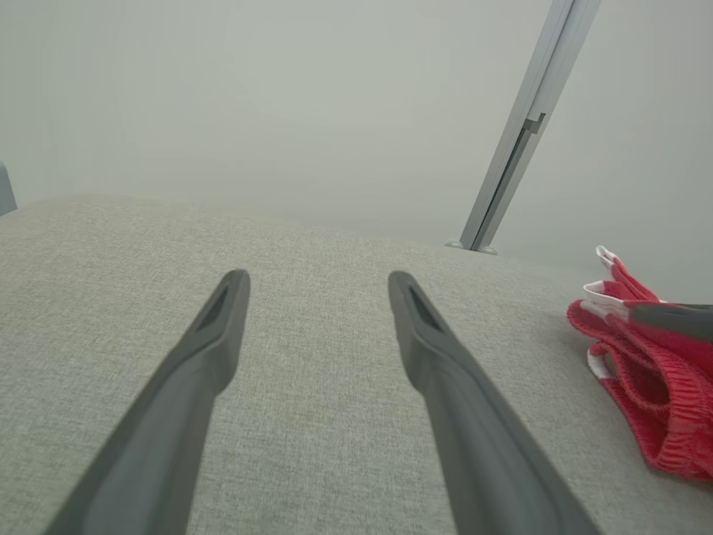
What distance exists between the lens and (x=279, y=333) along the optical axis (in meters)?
0.254

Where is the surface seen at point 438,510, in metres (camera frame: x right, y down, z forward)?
(0.039, 0.117, 0.180)

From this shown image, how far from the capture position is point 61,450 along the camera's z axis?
164 mm

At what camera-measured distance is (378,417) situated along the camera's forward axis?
0.214m

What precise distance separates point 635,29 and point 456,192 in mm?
357

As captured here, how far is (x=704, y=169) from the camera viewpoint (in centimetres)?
66.7

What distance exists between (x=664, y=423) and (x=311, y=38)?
2.060 feet

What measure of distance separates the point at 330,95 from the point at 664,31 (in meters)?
0.525

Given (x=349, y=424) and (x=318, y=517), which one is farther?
(x=349, y=424)

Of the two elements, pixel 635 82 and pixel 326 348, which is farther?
pixel 635 82

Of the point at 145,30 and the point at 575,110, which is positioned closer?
the point at 145,30

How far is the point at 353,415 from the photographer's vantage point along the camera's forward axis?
212mm

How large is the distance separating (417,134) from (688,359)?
0.519 meters

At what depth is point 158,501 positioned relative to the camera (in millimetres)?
53

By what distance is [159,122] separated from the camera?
0.638 metres

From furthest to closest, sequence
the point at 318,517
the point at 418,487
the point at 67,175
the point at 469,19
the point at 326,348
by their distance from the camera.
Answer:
the point at 67,175, the point at 469,19, the point at 326,348, the point at 418,487, the point at 318,517

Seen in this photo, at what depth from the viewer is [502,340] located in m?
0.293

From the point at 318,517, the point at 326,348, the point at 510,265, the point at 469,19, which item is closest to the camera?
the point at 318,517

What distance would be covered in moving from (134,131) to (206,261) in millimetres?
508

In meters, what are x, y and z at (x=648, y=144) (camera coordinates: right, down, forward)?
(0.508, -0.215, 0.648)

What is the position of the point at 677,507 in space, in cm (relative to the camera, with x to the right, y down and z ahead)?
(17.6, 13.2, 20.5)

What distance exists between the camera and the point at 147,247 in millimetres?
319

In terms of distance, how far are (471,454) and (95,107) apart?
2.703 feet
